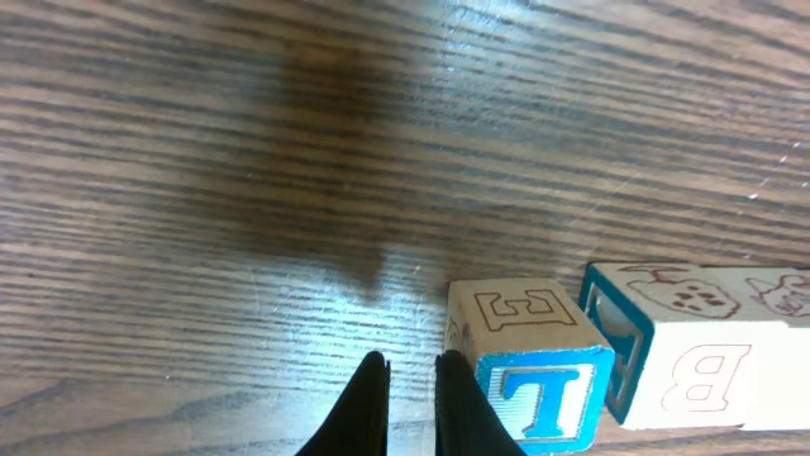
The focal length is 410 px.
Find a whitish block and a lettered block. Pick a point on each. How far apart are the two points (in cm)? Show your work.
Whitish block: at (772, 289), depth ≈ 10.3 cm
Lettered block: at (676, 323), depth ≈ 8.4 cm
Gap across the image ≈ 3.7 cm
Depth gap = 10.3 − 8.4 = 1.9 cm
Total distance = √(gap across the image² + depth gap²) = √(3.7² + 1.9²) = 4.2 cm
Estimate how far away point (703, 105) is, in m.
0.097
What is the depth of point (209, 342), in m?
0.111
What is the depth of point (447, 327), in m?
0.112
